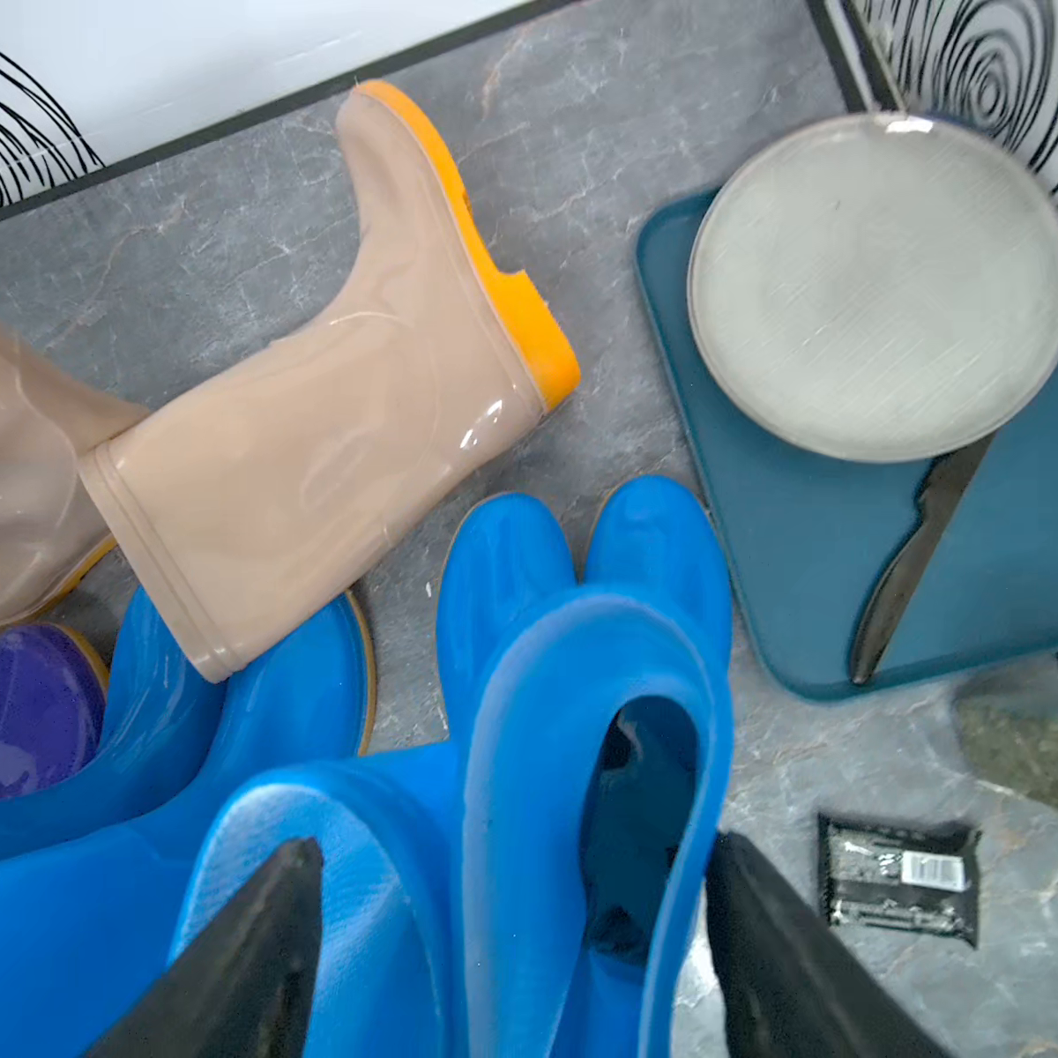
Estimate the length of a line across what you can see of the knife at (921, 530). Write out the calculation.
Actual size ~ 14.0 cm
Edges: (849, 674), (964, 446)
Size in pixels = sqrt((964 - 849)**2 + (674 - 446)**2) = 255 px
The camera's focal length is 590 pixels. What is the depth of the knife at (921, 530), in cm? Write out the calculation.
Depth = focal length * actual size / size in pixels = 590 * 14.0 / 255 = 32.4 cm
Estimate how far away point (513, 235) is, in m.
0.423
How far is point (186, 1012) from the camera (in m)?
0.061
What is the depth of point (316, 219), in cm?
45.7
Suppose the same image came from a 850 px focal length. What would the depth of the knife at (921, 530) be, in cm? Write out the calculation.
Depth = focal length * actual size / size in pixels = 850 * 14.0 / 255 = 46.7 cm
